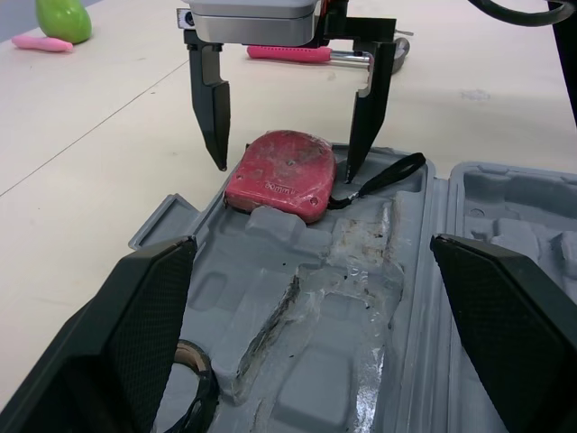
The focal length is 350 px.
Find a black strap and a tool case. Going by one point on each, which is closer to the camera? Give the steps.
Black strap: pixel (383, 173), depth ≈ 21.2 cm
Tool case: pixel (315, 379), depth ≈ 13.9 cm
Comparison: 13.9 < 21.2
Closer to the camera: tool case
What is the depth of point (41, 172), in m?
0.297
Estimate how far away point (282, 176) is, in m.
0.207
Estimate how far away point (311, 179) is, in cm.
20.3
